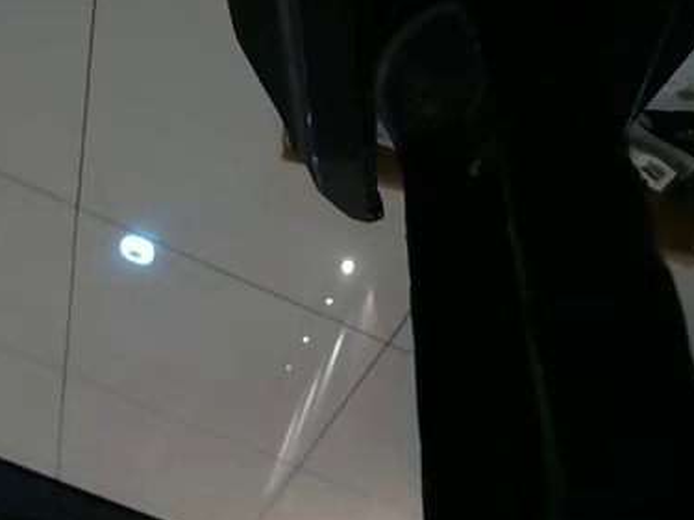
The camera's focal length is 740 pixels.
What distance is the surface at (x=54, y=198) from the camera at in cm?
118.7 centimeters.
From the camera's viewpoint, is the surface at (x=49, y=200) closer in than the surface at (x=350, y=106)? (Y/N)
N.
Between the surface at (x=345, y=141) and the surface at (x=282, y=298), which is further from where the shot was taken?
The surface at (x=282, y=298).
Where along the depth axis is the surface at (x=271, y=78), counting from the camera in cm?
7.6 centimeters.
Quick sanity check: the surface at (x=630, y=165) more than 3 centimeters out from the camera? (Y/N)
Y.
